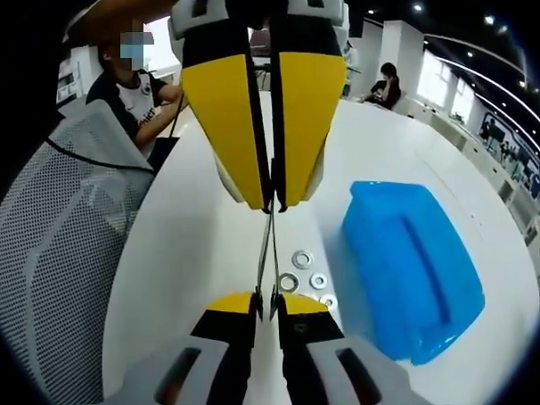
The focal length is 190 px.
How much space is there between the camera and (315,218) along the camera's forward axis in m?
0.203

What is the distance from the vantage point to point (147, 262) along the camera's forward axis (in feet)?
0.487

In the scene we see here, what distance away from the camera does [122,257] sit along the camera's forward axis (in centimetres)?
14.7

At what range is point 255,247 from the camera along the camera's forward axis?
17.2 centimetres

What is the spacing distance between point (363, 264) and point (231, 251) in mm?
121

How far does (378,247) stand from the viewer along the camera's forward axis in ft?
0.414

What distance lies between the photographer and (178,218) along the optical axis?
0.192 meters

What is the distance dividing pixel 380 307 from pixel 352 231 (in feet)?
0.261

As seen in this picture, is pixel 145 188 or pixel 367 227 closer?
pixel 367 227

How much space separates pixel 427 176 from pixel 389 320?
1.161 ft

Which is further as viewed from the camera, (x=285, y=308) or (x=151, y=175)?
(x=151, y=175)

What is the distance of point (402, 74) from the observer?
8.501 ft

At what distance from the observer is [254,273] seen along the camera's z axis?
153mm

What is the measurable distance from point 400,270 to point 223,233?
18.9 centimetres

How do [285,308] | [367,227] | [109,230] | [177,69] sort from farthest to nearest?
[177,69] > [109,230] > [367,227] > [285,308]

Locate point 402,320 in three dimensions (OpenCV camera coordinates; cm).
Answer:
(8.7, 7.7, 8.3)

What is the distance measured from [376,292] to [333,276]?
43 millimetres

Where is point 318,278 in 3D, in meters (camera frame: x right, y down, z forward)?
(0.043, 0.067, 0.152)

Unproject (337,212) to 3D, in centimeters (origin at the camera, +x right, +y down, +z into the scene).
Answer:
(7.9, 1.2, 21.1)

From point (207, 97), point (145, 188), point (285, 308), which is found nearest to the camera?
point (207, 97)

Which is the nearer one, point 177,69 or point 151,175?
point 151,175

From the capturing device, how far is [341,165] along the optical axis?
0.287 metres

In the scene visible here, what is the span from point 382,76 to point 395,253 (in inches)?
93.61
